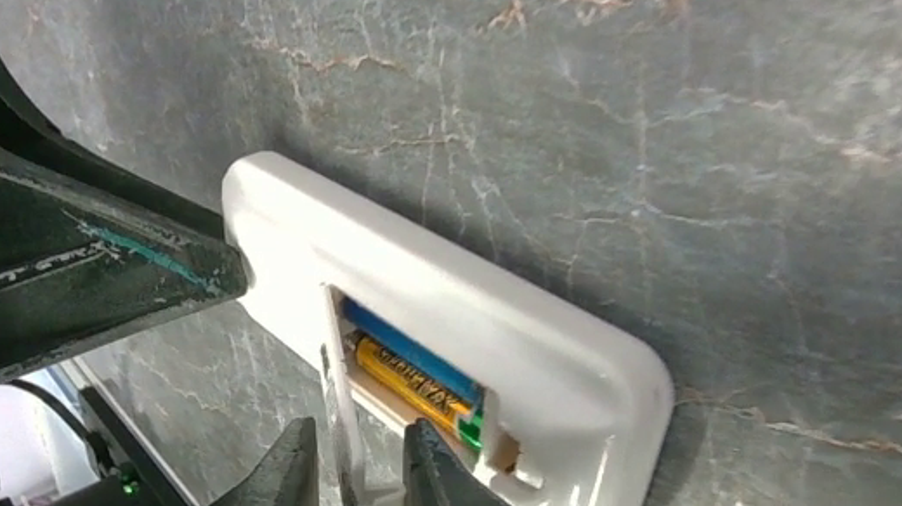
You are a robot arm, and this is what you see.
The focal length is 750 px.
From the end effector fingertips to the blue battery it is 20 millimetres.
